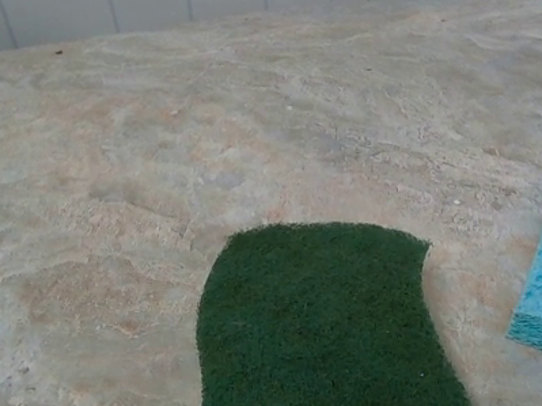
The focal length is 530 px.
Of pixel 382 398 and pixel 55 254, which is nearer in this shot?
pixel 382 398

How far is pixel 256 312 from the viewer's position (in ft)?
0.49

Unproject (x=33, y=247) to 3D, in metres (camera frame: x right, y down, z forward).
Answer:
(-0.094, 0.018, 0.223)

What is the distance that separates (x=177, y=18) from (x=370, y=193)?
32.8 cm

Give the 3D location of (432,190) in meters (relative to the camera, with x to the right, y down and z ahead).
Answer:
(0.072, -0.006, 0.231)

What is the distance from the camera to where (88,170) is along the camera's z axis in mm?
269

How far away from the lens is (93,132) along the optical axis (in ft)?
0.99

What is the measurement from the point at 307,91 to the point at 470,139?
105 millimetres

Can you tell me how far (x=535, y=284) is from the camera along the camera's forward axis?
160 millimetres

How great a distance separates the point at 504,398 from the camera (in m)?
0.14

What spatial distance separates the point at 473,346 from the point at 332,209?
87 mm

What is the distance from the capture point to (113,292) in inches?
7.76

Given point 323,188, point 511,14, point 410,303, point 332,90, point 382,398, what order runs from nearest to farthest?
point 382,398 < point 410,303 < point 323,188 < point 332,90 < point 511,14

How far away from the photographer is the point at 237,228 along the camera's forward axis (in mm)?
221

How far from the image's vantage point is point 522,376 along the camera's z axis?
5.85 inches

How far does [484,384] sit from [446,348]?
0.02 meters

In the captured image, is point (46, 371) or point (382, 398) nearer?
point (382, 398)

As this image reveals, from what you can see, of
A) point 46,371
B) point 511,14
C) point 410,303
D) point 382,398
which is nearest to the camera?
point 382,398

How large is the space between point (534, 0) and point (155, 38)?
0.32m

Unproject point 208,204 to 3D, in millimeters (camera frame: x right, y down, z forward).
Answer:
(-27, 1, 238)

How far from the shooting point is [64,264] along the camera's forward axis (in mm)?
213

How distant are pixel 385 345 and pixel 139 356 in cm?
8.1

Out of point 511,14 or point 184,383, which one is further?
point 511,14
